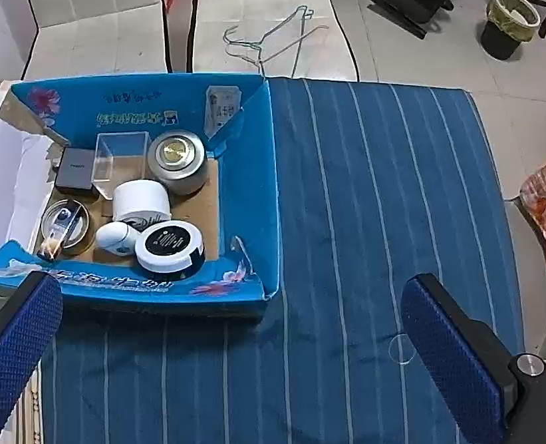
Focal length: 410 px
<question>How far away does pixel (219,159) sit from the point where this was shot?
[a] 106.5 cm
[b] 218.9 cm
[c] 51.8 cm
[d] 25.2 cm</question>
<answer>c</answer>
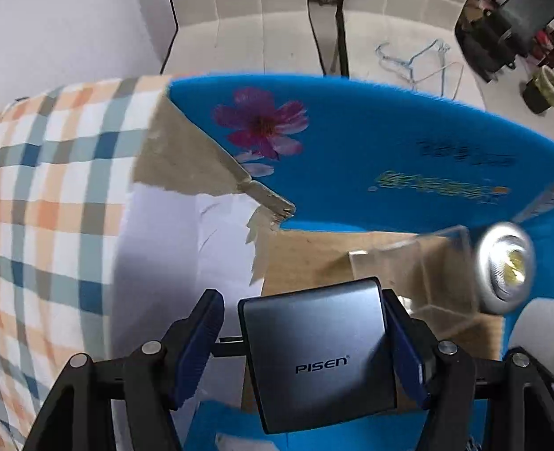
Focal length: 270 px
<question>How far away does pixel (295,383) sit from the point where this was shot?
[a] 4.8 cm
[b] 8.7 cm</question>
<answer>b</answer>
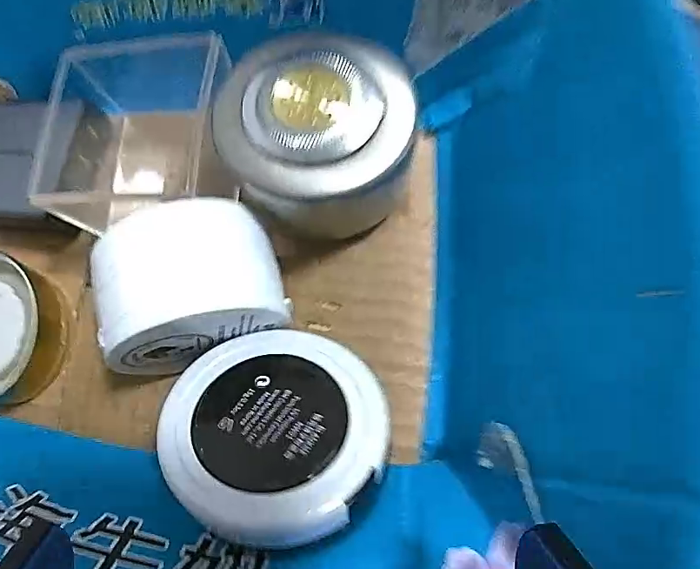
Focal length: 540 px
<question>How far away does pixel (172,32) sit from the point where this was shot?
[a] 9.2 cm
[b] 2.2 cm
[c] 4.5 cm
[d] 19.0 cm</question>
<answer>d</answer>
